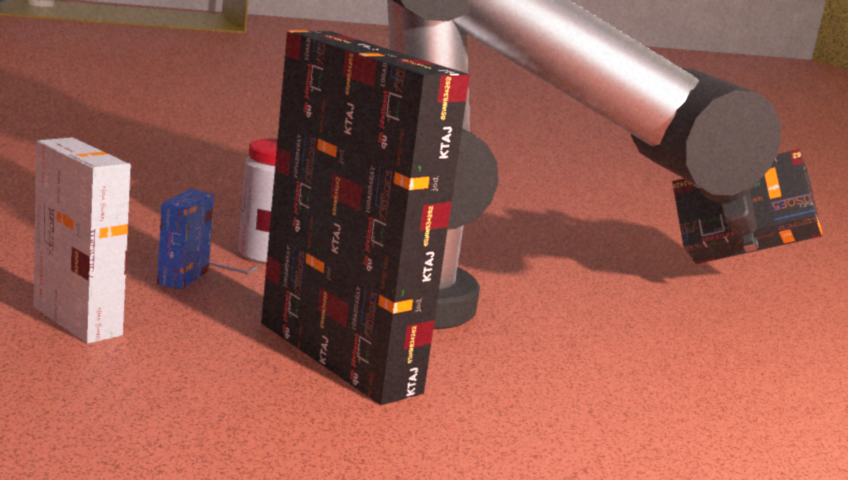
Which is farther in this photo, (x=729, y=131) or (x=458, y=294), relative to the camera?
(x=458, y=294)

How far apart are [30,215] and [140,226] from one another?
13.0 centimetres

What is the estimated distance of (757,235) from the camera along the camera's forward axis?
123.5 centimetres

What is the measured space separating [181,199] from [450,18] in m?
0.345

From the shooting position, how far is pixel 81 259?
96.4cm

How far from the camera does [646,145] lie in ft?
3.529

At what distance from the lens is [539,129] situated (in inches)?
85.69

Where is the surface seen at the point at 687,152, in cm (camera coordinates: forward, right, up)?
(99.9, 24.6, 8.2)

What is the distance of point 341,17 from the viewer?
338.1 cm

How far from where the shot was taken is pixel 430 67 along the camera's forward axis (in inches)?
34.88

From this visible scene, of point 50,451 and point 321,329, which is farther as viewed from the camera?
point 321,329

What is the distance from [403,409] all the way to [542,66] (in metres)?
0.355

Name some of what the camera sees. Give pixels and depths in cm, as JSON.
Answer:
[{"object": "box", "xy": [81, 237], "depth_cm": 95.9}]

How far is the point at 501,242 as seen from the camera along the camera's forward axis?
143.0cm

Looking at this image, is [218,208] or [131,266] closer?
[131,266]

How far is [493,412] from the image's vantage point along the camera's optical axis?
956mm

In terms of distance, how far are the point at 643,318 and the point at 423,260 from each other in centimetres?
40.9

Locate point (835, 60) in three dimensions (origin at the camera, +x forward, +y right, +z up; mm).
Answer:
(4012, 1540, 672)
